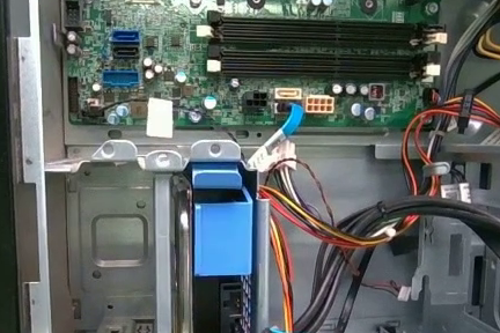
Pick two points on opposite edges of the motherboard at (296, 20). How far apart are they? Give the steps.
Real size ≈ 24.7 cm
Endpoints: (63, 20), (436, 20)
Size in pixels = 436 - 63 = 373 px
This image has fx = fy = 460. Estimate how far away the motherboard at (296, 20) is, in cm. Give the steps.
Distance = focal length · real size / size in pixels = 460 · 24.7 / 373 = 30.5 cm
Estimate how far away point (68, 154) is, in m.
0.299
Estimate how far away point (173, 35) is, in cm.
29.3
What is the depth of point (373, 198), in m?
0.331
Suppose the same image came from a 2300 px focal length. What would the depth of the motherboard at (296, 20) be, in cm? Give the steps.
Distance = focal length · real size / size in pixels = 2300 · 24.7 / 373 = 152.3 cm
